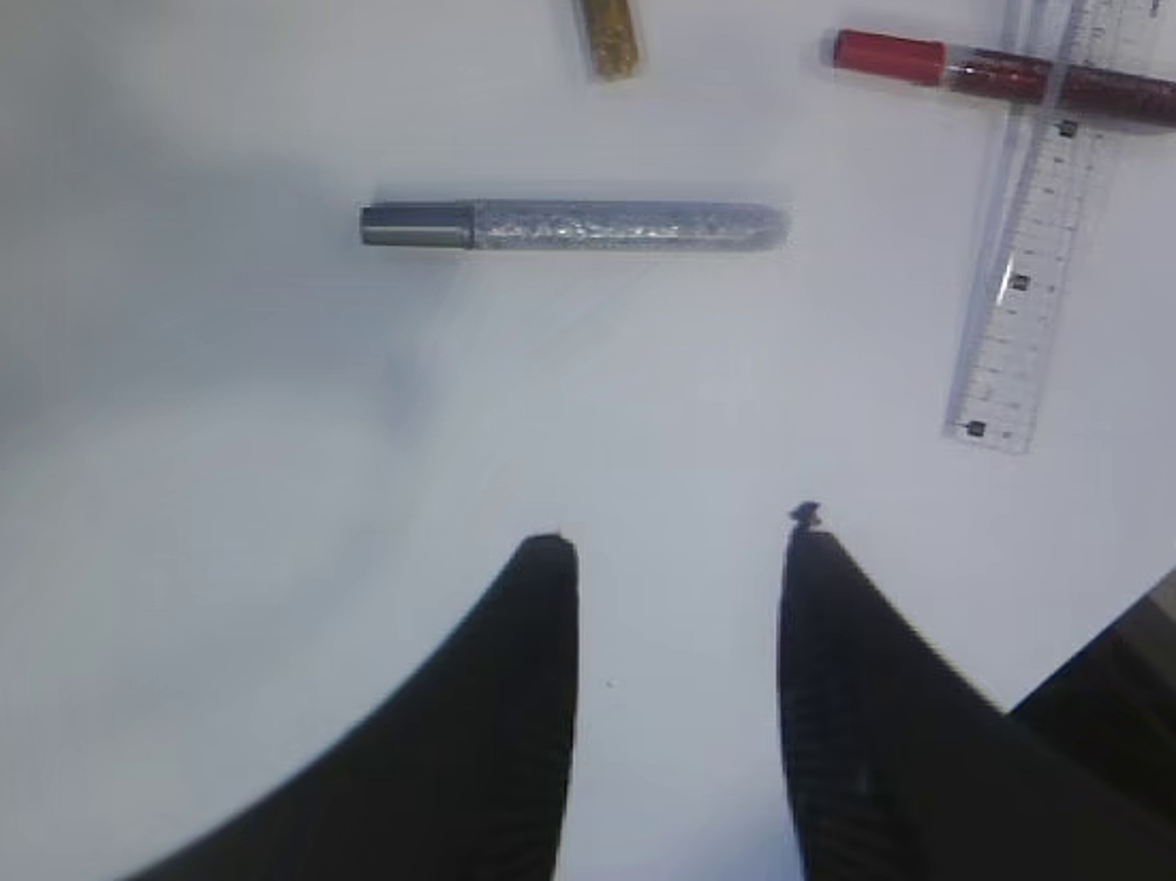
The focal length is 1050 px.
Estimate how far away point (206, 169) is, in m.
0.317
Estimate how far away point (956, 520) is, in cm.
34.7
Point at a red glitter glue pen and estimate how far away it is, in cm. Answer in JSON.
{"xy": [967, 69], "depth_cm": 32.5}
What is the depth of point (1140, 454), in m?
0.352
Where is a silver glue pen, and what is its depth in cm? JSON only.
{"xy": [450, 223], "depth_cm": 31.5}
